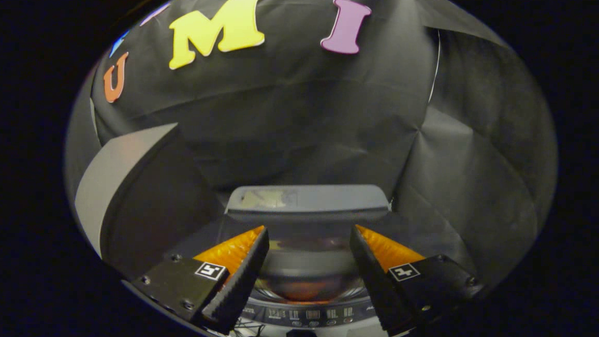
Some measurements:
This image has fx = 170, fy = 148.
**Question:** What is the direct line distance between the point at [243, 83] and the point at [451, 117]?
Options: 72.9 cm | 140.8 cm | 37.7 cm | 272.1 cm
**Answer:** 72.9 cm

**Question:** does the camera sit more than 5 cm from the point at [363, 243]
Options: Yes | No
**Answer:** Yes

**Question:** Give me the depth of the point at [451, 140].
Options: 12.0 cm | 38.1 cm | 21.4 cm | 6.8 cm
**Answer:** 38.1 cm

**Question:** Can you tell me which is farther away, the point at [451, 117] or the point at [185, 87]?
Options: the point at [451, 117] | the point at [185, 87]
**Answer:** the point at [185, 87]

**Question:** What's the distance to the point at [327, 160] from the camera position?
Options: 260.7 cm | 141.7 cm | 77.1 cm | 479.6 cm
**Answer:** 77.1 cm

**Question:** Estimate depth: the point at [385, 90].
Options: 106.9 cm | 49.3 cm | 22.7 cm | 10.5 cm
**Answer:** 49.3 cm

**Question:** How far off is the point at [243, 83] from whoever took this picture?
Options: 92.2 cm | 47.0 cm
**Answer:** 47.0 cm

